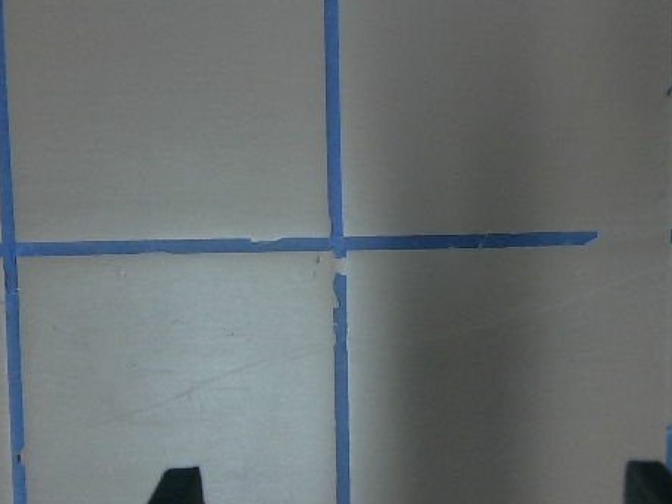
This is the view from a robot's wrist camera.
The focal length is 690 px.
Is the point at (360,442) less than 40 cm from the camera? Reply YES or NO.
NO
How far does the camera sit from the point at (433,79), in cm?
~48.1 cm
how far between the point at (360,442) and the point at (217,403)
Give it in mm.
~108 mm
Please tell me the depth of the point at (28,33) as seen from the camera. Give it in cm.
~49.3 cm
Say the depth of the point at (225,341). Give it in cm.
~50.5 cm
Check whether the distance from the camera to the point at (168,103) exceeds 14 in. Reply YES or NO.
YES
